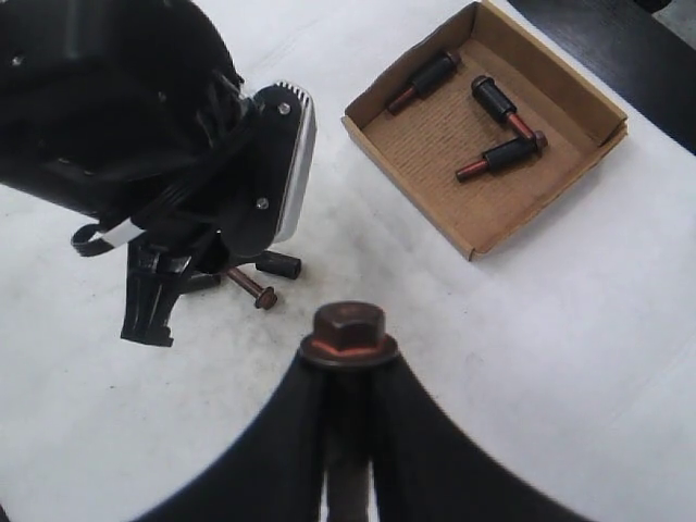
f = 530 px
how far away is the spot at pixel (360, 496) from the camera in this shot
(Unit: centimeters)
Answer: roughly 11.3 cm
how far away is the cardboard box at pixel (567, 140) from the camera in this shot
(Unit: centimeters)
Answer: roughly 43.5 cm
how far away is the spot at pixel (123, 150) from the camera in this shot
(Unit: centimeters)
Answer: roughly 19.3 cm
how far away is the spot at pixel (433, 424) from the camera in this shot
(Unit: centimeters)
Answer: roughly 8.3 cm
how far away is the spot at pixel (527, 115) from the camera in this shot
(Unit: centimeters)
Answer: roughly 44.5 cm
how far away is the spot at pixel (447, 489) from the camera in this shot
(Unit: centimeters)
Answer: roughly 6.6 cm
